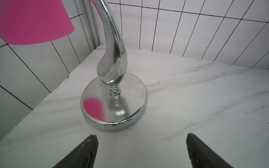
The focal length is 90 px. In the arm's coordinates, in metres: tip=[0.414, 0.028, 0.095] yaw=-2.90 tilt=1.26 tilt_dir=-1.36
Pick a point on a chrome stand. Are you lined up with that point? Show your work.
Chrome stand: pixel (115, 110)
Where the gripper would land if it went straight down: (133, 155)
Error right in the picture ~ -0.037 m
Error up in the picture ~ 0.063 m
Picture right, in the arm's axes = (cos(yaw), sin(yaw)) = (cos(-2.90), sin(-2.90)) = (-0.971, -0.239)
Picture up, in the arm's axes = (-sin(yaw), cos(yaw)) = (0.239, -0.971)
Move = error right * picture right + error up * picture up = -0.037 * (-0.971, -0.239) + 0.063 * (0.239, -0.971) = (0.051, -0.052) m
Goal = tip + move = (0.414, 0.028) + (0.051, -0.052) = (0.465, -0.024) m
Distance to move = sqrt(0.051**2 + (-0.052)**2) = 0.073 m
Lined up (within 0.02 m)? 0.073 >= 0.02, so no
